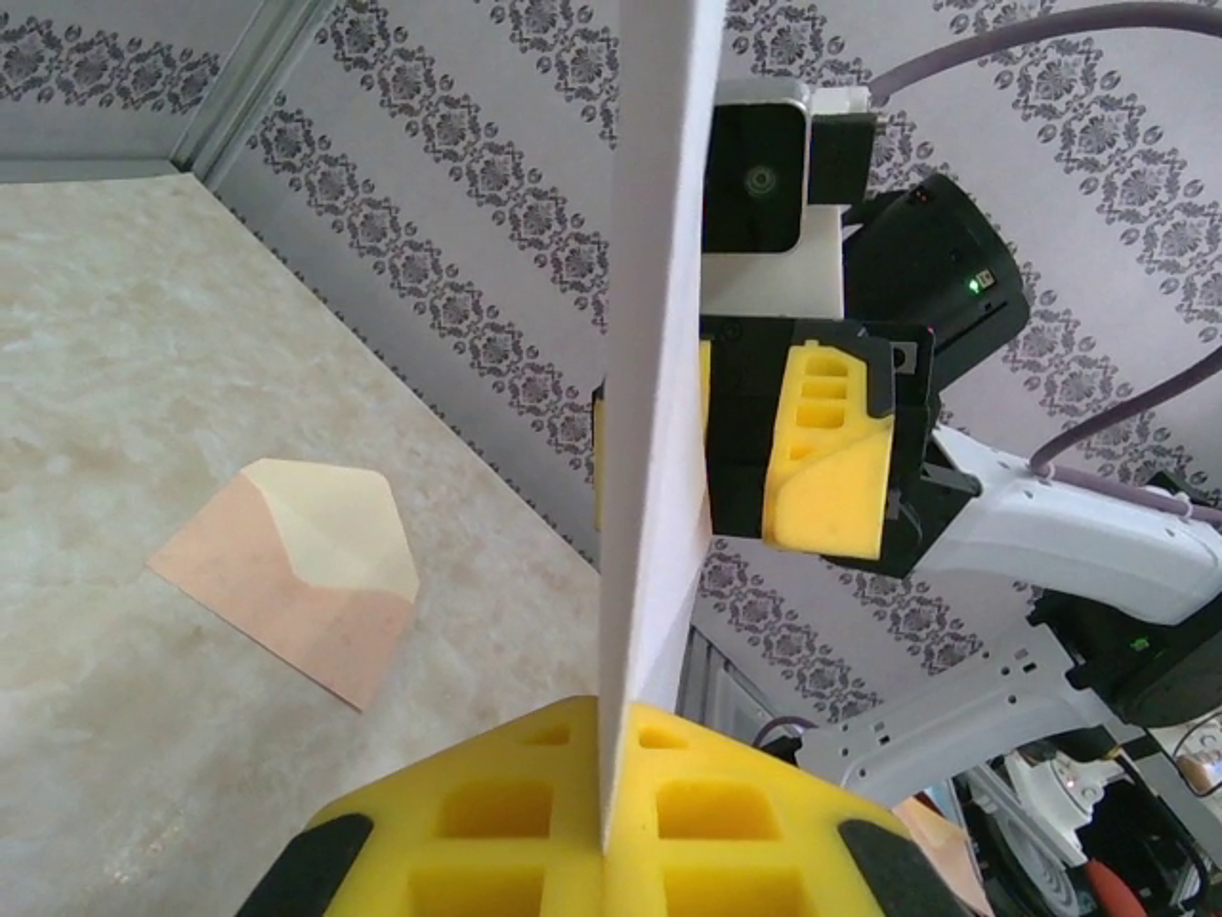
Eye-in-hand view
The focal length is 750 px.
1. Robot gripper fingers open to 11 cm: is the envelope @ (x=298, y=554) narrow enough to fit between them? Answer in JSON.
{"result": false}
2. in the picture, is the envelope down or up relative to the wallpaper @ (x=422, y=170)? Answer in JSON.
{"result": "down"}
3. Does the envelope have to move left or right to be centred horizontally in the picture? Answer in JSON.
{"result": "right"}
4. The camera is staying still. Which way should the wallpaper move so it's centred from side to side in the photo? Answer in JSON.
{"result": "right"}
